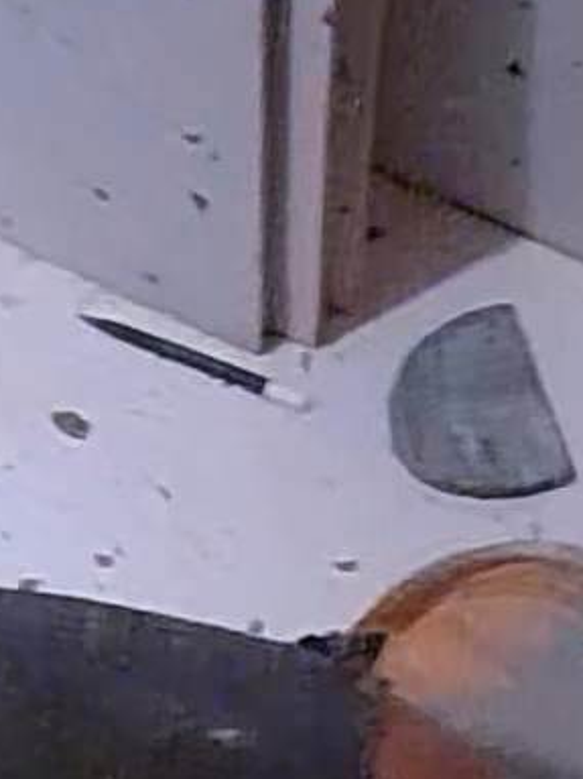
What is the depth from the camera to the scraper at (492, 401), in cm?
76.0
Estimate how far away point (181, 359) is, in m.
0.777
